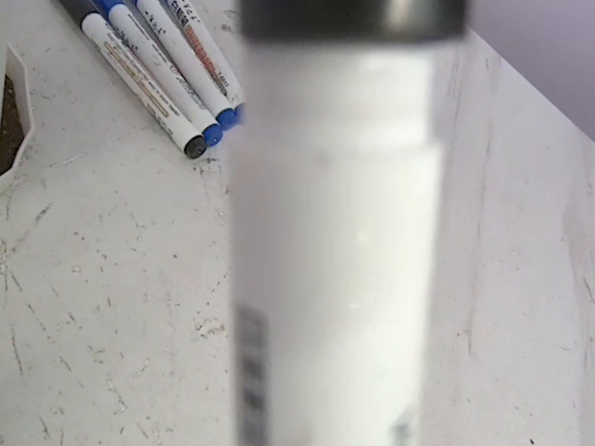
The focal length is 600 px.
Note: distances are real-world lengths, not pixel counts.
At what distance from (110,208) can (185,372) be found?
0.293ft

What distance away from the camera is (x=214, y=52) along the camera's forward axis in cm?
38.9

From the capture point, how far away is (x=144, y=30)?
374 mm

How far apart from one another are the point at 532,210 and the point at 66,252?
326 millimetres

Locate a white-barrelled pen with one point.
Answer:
(334,375)

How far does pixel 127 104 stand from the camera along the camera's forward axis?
35.2 centimetres

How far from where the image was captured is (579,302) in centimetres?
40.5

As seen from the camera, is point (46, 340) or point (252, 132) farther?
point (46, 340)

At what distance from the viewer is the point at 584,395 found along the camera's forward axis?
35.8cm

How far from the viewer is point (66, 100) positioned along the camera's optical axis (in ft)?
1.104

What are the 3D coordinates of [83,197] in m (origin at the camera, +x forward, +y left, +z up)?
(0.306, 0.105, 0.011)

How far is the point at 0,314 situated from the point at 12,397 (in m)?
0.035

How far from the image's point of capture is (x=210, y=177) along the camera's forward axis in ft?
1.130

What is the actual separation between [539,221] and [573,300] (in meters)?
0.063

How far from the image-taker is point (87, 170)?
0.315m

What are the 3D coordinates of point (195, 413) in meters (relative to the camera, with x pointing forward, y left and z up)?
(0.263, 0.044, -0.078)
